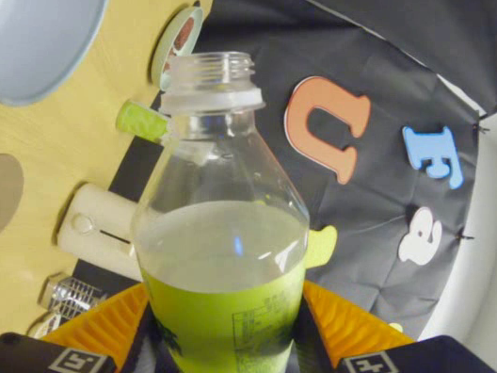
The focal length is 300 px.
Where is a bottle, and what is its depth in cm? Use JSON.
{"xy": [221, 212], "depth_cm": 9.4}
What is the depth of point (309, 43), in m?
0.86
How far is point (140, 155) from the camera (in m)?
0.71
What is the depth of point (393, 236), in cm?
90.1
